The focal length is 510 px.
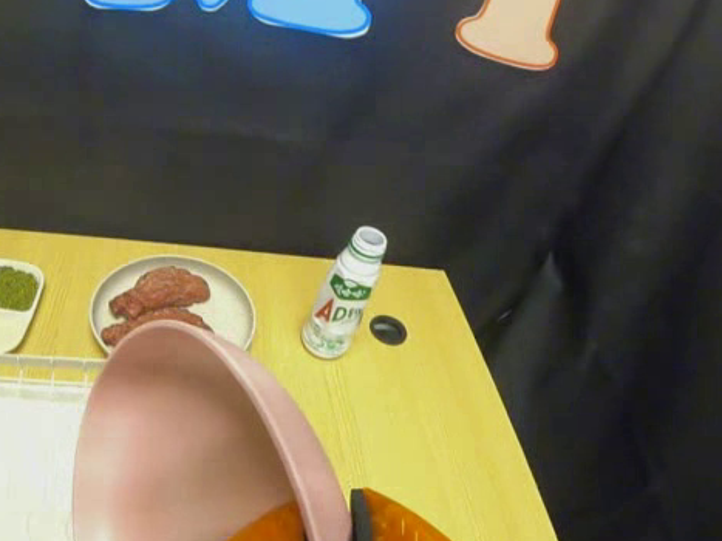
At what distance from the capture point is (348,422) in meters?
0.56

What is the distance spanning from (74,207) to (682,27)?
3.328 ft

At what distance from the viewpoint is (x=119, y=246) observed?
0.70m

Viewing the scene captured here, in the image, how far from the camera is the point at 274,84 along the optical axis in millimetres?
604

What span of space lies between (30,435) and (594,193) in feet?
3.10

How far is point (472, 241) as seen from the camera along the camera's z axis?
0.88 metres

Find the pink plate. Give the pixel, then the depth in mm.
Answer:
(178, 462), 201 mm

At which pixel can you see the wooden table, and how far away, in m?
(421, 432), 0.576 m

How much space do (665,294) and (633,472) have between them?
0.35 m

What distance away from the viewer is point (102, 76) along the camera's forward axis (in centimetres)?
54.0

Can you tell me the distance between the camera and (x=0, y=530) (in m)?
0.32

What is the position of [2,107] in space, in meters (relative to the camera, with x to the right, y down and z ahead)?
(-0.474, -0.260, 0.520)

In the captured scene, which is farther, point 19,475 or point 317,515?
point 19,475

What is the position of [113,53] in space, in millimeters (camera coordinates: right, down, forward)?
(-302, -315, 522)

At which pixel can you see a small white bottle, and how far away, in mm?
[343, 296], 553 mm

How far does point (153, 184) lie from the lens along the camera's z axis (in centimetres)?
66.9

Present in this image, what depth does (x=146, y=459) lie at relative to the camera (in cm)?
20.8

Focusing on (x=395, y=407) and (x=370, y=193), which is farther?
(x=370, y=193)

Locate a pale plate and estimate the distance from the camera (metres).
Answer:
(228, 308), 0.638 metres

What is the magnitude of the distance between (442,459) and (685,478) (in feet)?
1.43

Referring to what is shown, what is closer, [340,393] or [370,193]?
[340,393]
